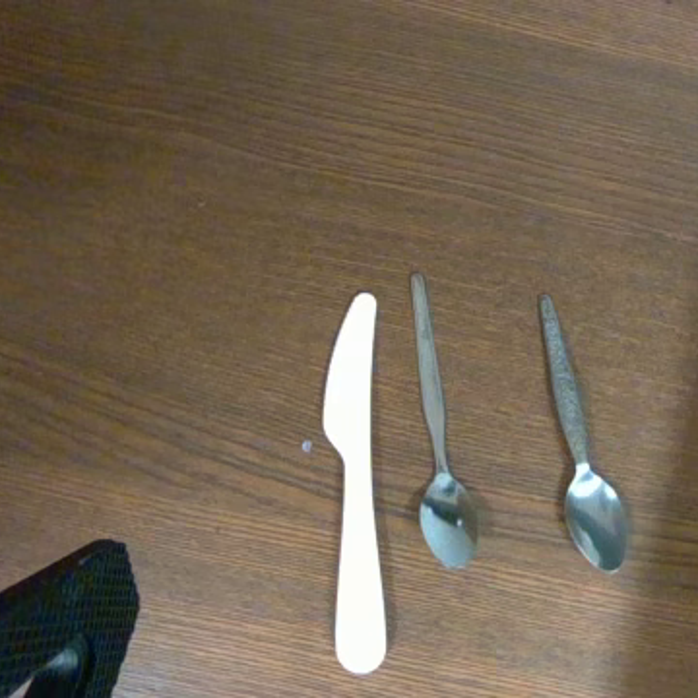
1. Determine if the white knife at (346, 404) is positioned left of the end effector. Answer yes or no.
yes
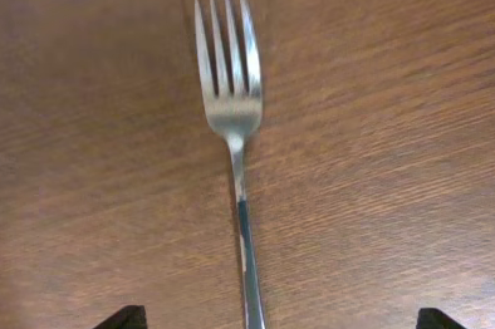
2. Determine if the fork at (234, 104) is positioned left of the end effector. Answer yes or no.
yes
